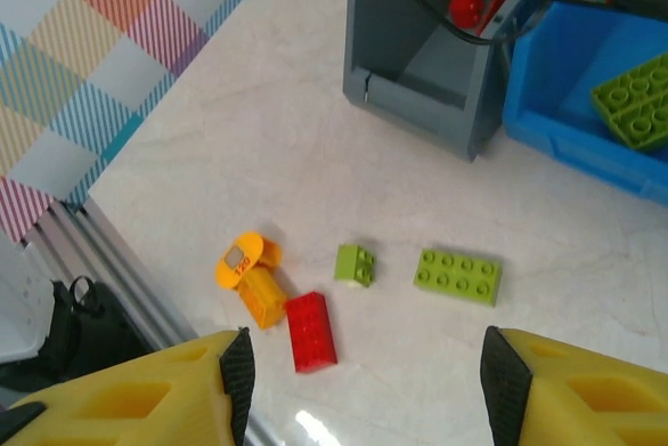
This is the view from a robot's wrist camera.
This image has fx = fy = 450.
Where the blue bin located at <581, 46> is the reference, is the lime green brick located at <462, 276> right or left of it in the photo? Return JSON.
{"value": "left"}
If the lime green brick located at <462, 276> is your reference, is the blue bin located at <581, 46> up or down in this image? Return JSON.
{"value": "up"}
